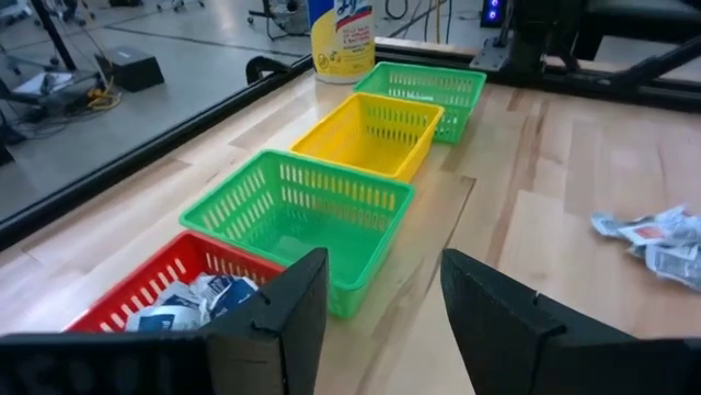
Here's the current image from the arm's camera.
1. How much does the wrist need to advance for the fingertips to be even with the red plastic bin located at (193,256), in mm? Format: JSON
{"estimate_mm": 130}
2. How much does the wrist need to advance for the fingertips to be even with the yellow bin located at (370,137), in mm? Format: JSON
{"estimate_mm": 349}
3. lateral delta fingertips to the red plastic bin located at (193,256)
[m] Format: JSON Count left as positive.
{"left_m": 0.127}
